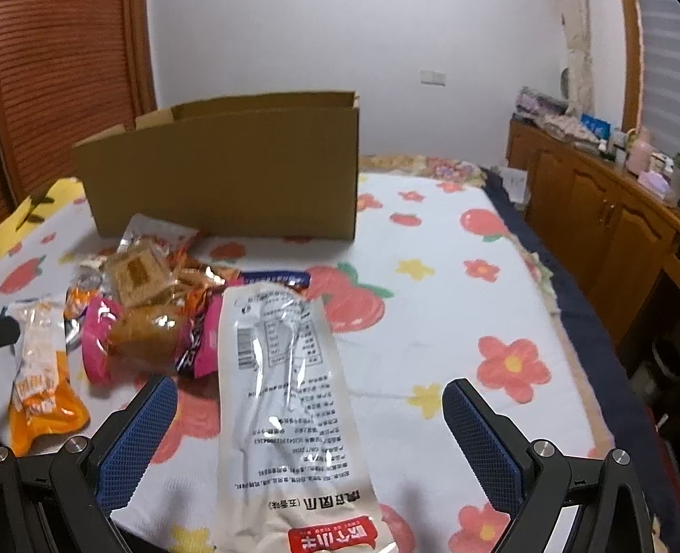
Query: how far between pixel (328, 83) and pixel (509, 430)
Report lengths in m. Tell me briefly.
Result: Roughly 2.191 metres in a straight line.
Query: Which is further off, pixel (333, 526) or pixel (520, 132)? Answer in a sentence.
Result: That's pixel (520, 132).
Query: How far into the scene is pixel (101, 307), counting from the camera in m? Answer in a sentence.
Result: It's 0.166 metres away.
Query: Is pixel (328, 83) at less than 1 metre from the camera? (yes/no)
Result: No
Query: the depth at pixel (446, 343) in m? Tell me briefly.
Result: About 0.200 metres.
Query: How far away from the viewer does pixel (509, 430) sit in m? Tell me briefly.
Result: Maybe 0.074 metres.
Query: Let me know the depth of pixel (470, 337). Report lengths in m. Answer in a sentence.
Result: I'd say 0.205 metres.
